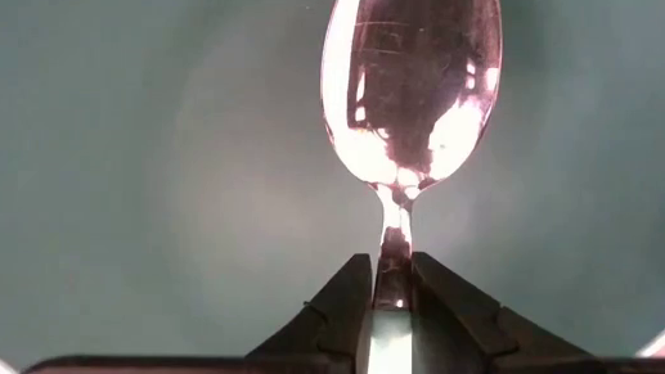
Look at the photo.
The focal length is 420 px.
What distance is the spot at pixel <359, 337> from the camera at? Roughly 6.7 cm.
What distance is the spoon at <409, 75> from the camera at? Roughly 9.7 cm.
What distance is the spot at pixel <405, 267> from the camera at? Roughly 10.0 cm.
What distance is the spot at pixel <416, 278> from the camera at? Roughly 9.2 cm.
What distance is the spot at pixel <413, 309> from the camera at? Roughly 9.7 cm.
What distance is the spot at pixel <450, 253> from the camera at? Roughly 18.4 cm.
